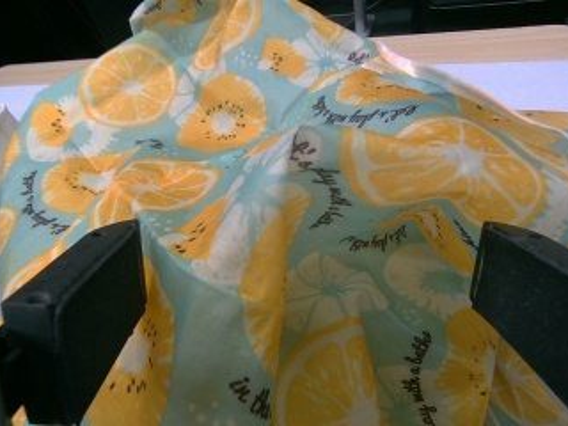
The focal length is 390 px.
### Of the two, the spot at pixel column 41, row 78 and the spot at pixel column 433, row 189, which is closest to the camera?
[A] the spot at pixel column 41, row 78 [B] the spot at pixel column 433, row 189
[B]

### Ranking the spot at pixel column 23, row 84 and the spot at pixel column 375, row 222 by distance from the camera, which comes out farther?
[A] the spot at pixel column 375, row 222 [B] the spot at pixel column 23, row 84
[B]

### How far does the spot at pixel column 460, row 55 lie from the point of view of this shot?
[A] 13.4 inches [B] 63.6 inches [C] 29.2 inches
[A]

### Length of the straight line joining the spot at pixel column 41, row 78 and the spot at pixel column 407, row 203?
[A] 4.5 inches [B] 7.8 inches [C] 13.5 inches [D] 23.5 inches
[D]

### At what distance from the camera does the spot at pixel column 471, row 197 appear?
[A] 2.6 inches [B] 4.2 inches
[B]

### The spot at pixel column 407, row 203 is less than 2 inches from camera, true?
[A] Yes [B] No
[B]

